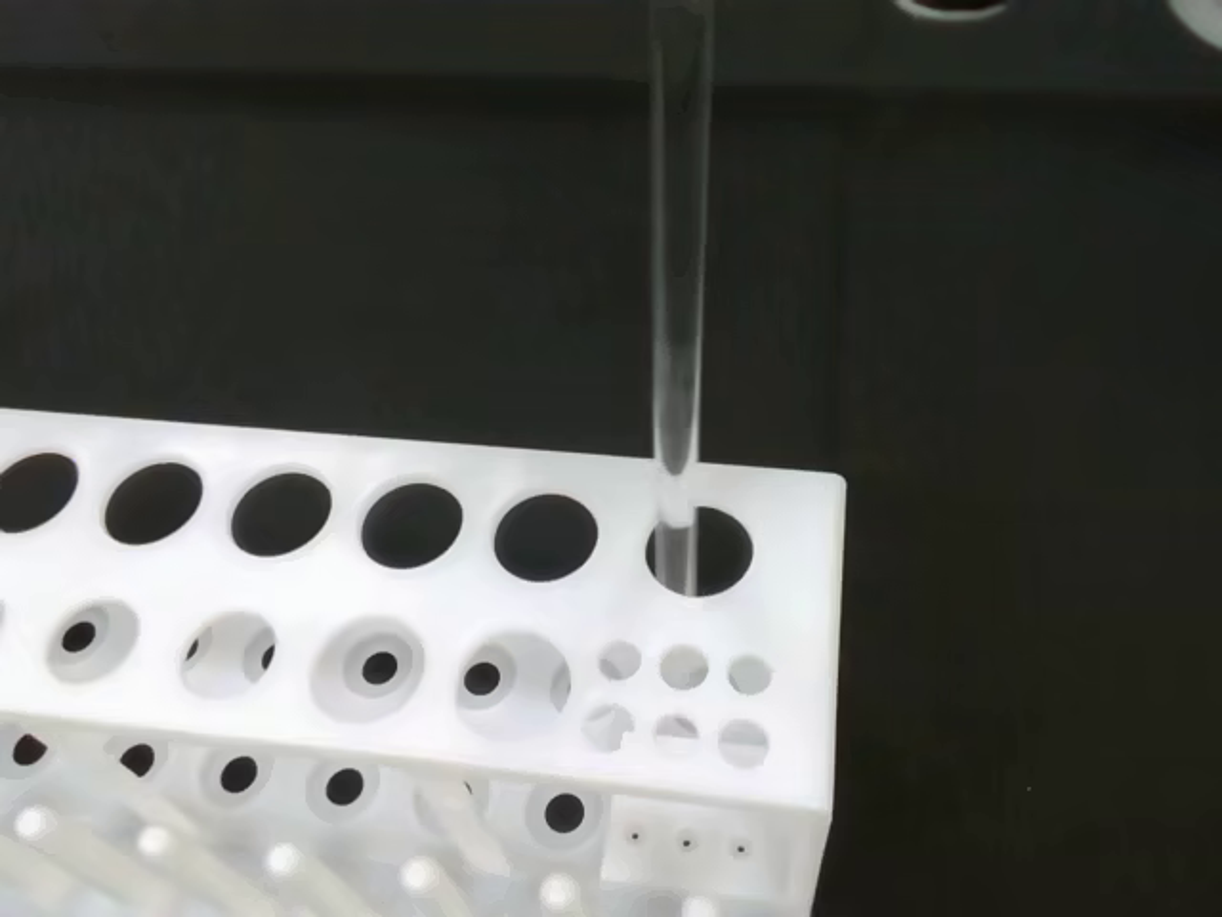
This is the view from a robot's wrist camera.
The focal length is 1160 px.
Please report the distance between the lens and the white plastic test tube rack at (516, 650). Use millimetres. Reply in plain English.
It's roughly 234 mm from the lens.

